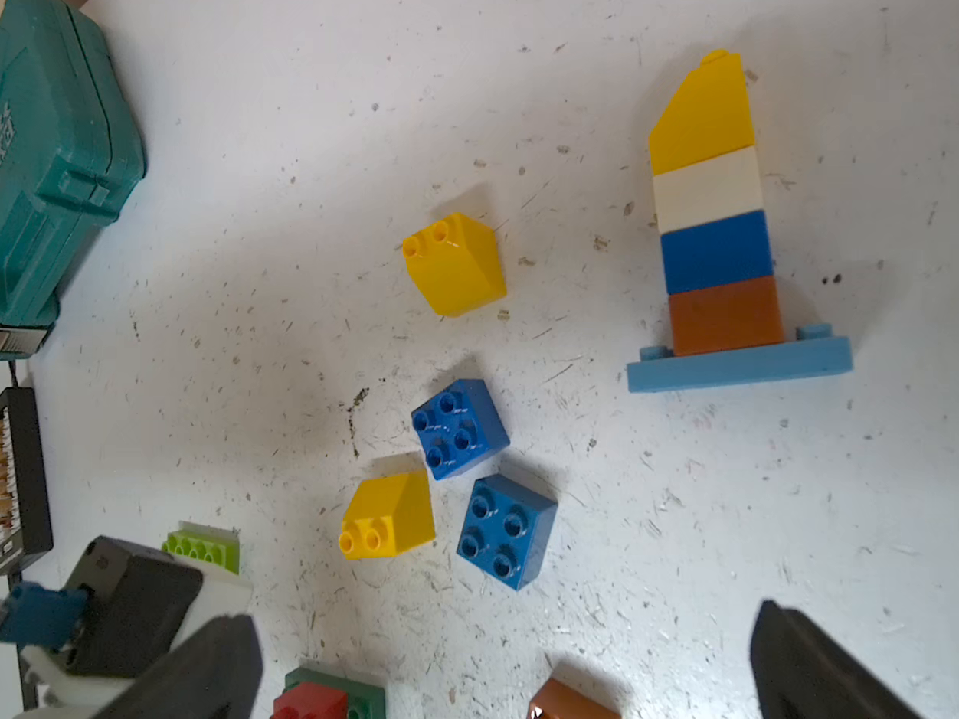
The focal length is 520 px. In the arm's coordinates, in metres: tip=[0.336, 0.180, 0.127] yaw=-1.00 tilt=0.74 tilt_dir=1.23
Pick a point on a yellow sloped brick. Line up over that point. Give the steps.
Yellow sloped brick: pixel (453, 263)
Going straight down, the gripper lands at: (651, 526)
Gap right in the picture ≈ -0.075 m
Gap up in the picture ≈ 0.100 m
Picture right, in the arm's axes = (cos(yaw), sin(yaw)) = (cos(-1.00), sin(-1.00)) = (0.540, -0.841)
Picture up, in the arm's axes = (-sin(yaw), cos(yaw)) = (0.841, 0.540)
Move = gap right × picture right + gap up × picture up = -0.075 × (0.540, -0.841) + 0.100 × (0.841, 0.540) = (0.044, 0.117) m
New position = tip + move = (0.336, 0.180) + (0.044, 0.117) = (0.380, 0.297) m
Length of the move = √(0.044² + 0.117²) = 0.125 m
Already lined up (within 0.02 m)? 0.125 ≥ 0.02, so no
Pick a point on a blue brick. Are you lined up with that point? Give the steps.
Blue brick: pixel (461, 428)
Going straight down, the gripper lands at: (651, 526)
Gap right in the picture ≈ -0.073 m
Gap up in the picture ≈ 0.034 m
Picture right, in the arm's axes = (cos(yaw), sin(yaw)) = (cos(-1.00), sin(-1.00)) = (0.540, -0.841)
Picture up, in the arm's axes = (-sin(yaw), cos(yaw)) = (0.841, 0.540)
Move = gap right × picture right + gap up × picture up = -0.073 × (0.540, -0.841) + 0.034 × (0.841, 0.540) = (-0.011, 0.080) m
New position = tip + move = (0.336, 0.180) + (-0.011, 0.080) = (0.325, 0.260) m
Length of the move = √((-0.011)² + 0.080²) = 0.081 m
Lined up (within 0.02 m)? 0.081 ≥ 0.02, so no
